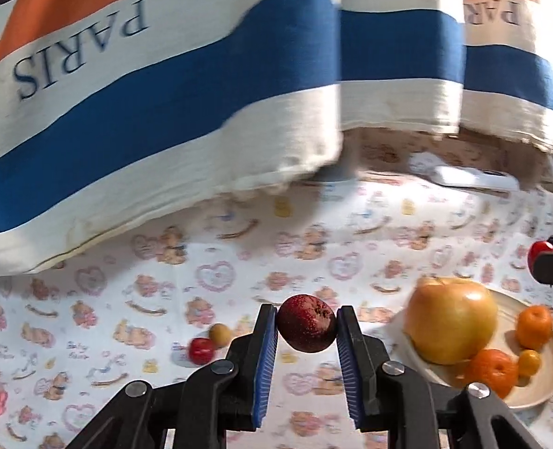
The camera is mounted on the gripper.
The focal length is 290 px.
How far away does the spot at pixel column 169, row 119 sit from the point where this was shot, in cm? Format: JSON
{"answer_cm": 17.6}
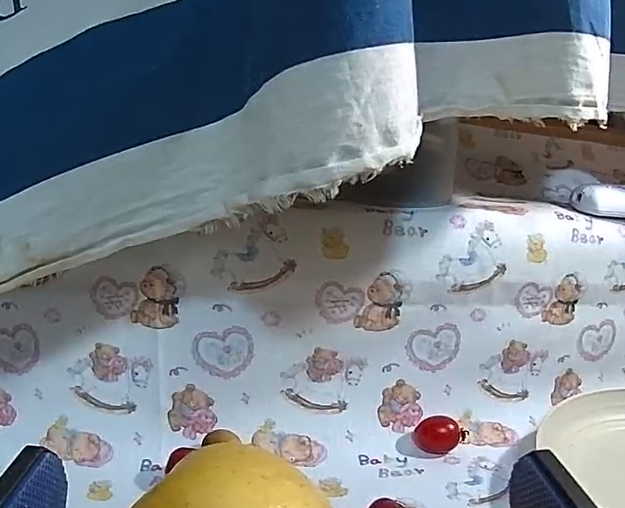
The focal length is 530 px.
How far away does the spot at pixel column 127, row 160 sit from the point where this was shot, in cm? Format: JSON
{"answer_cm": 23.2}
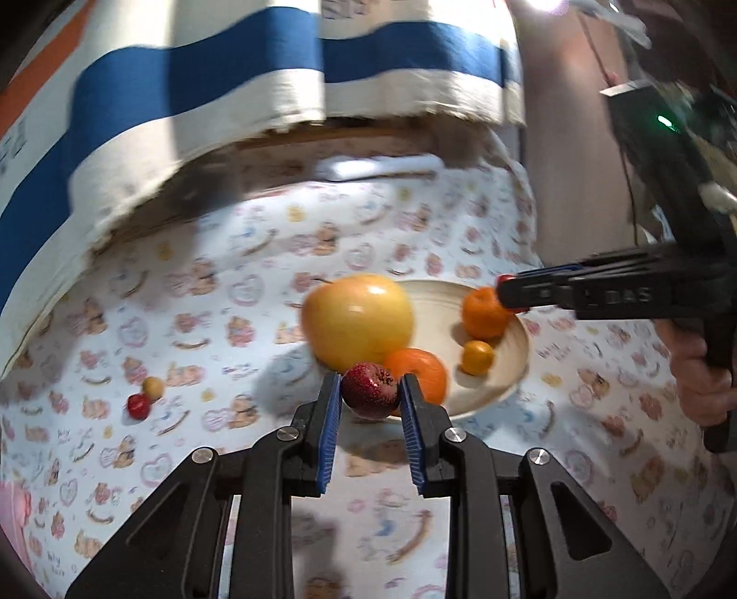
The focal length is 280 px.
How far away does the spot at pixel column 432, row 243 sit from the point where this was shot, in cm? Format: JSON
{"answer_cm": 37.6}
